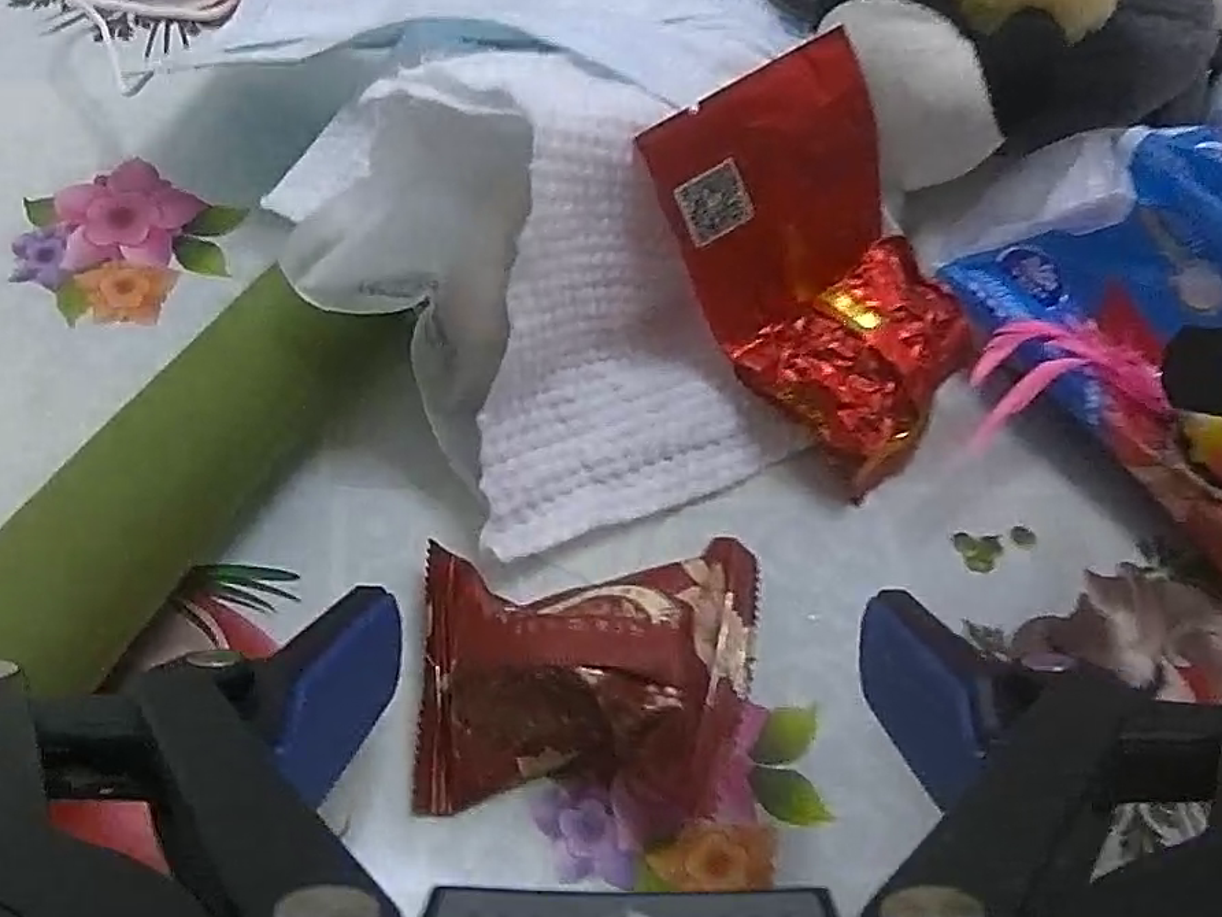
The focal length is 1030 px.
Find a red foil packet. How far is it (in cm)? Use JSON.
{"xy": [608, 681], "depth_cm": 16.0}
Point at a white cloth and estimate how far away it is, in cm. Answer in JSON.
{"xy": [480, 192], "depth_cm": 18.2}
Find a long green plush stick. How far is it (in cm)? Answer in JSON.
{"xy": [159, 490], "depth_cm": 16.5}
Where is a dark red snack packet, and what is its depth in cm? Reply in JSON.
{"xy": [822, 310], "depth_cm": 23.2}
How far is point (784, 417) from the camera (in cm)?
23.7
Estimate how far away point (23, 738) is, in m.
0.073
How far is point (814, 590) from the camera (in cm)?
21.6
